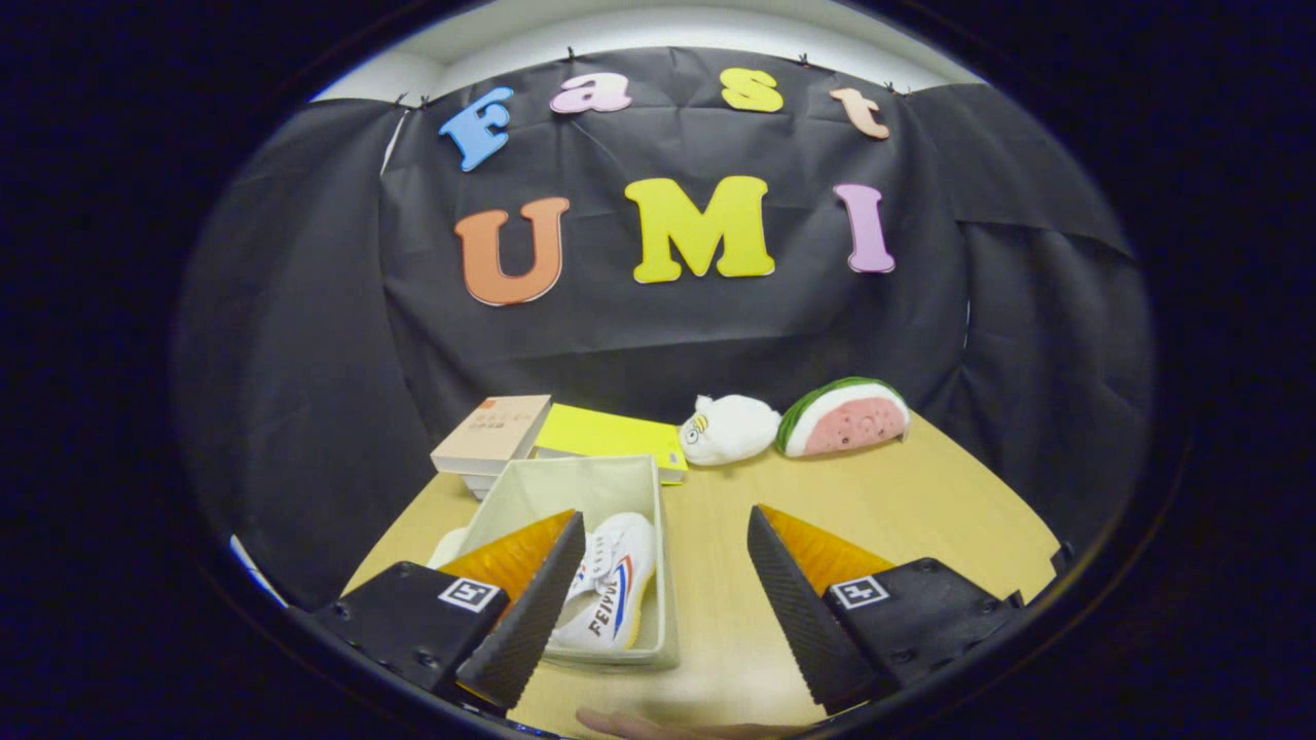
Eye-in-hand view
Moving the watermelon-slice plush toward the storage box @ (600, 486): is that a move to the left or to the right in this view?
left

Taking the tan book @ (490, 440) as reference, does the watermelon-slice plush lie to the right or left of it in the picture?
right

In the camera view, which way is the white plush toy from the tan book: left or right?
right

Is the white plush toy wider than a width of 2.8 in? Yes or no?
yes

